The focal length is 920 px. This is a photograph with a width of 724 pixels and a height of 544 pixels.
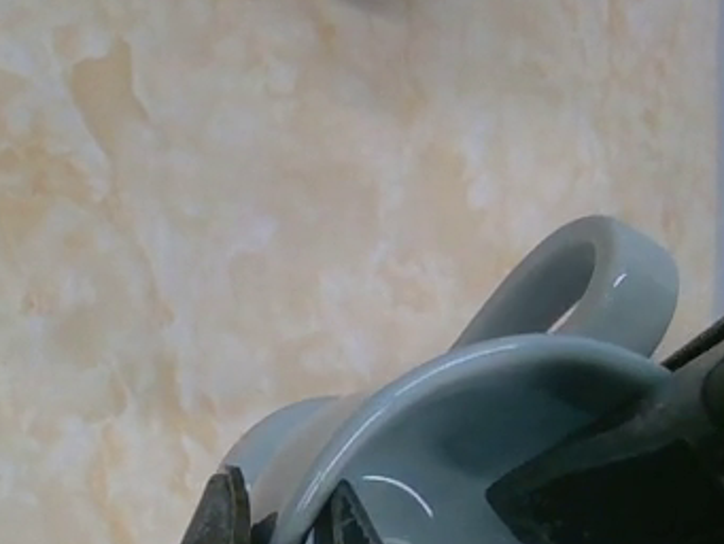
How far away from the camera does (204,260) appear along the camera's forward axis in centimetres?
34.8

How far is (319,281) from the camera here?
0.387 meters

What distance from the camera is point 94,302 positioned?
1.031 ft

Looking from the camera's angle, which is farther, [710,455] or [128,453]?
[128,453]

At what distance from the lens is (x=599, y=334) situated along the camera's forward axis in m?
0.149

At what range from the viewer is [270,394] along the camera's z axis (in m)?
0.365

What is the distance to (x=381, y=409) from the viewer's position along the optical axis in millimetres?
132

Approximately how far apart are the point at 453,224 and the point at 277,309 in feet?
0.385

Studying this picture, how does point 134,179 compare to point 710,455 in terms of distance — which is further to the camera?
point 134,179

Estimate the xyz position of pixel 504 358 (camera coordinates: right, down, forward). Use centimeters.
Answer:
(2.1, 1.3, 13.8)

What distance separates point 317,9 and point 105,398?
0.614ft

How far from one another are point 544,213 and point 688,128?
176 millimetres

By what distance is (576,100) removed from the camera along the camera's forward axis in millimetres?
529

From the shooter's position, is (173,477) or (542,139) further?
(542,139)

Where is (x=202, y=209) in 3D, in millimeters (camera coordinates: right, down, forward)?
(-60, -23, 349)

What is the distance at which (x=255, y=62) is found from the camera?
371 millimetres

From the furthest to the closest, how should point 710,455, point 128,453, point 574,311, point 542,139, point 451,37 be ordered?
point 542,139 > point 451,37 > point 128,453 > point 574,311 > point 710,455

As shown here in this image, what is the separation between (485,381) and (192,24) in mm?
250

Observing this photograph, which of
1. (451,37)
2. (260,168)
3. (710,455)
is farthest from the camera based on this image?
(451,37)

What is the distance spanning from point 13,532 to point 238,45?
0.200m

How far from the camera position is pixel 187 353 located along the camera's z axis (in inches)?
13.32

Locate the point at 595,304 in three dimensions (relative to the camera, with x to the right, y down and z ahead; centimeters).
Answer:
(3.7, 0.6, 15.0)

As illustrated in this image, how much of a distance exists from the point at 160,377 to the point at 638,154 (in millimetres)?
359
